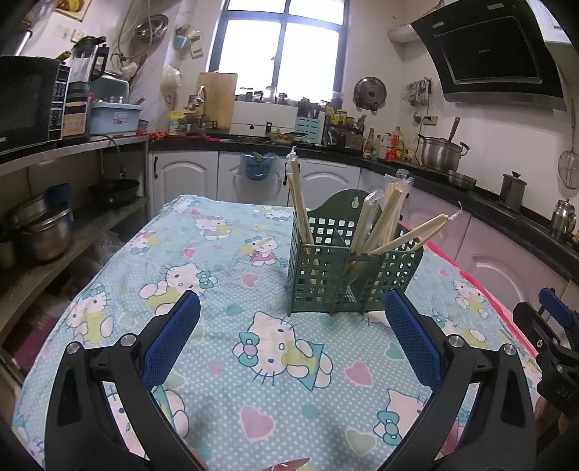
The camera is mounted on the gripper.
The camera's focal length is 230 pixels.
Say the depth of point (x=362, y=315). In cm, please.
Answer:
30.5
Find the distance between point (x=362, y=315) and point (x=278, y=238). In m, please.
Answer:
0.264
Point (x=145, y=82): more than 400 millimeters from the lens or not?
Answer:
yes
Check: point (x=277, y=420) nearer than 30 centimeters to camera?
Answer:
yes
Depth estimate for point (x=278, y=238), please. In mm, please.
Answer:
506
